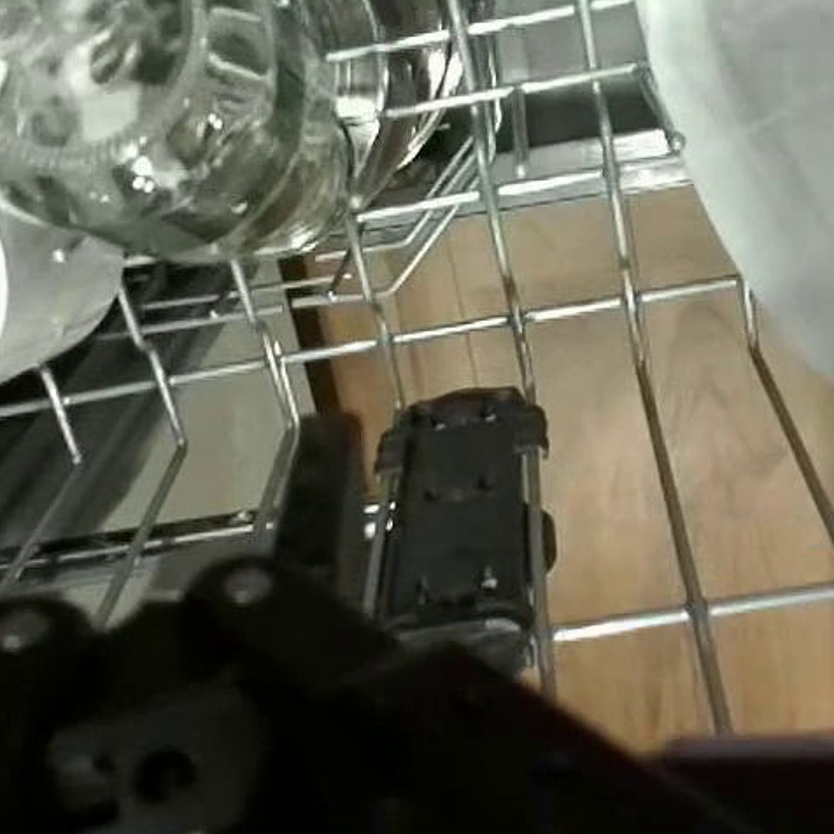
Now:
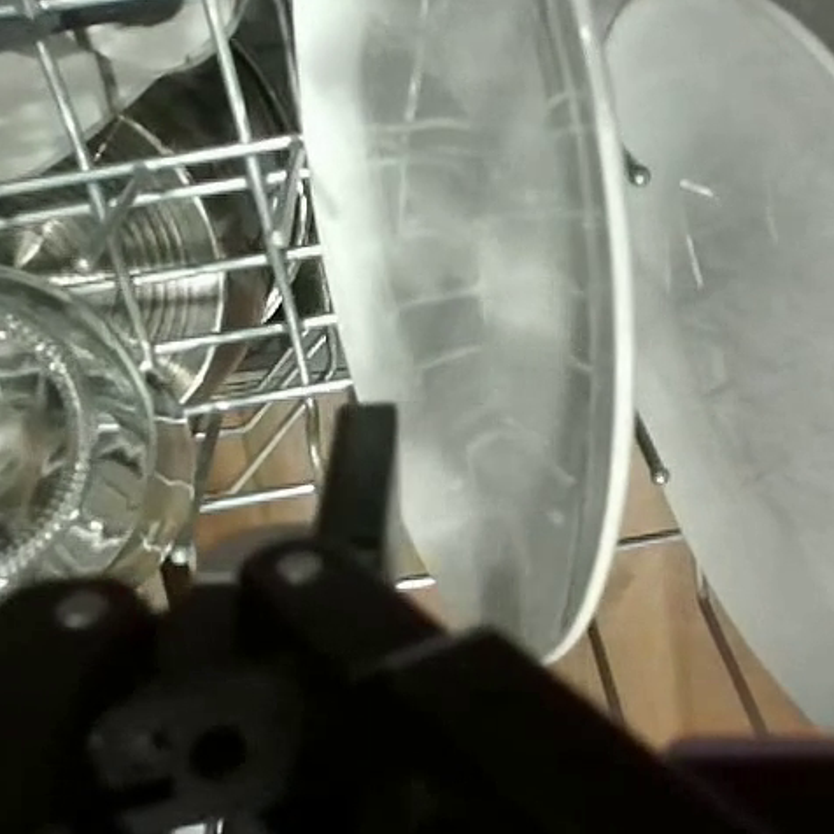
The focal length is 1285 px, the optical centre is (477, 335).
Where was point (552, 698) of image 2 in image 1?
on the gripper
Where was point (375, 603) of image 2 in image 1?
on the gripper
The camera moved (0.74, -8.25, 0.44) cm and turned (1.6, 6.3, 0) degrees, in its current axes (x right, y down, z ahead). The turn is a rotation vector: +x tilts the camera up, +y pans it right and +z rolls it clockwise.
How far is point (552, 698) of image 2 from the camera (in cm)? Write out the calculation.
In image 1: it moves with the camera, so can't triangulate
Estimated depth ≈ 9.2 cm
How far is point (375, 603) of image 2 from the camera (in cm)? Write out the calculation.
In image 1: it moves with the camera, so can't triangulate
Estimated depth ≈ 11.2 cm
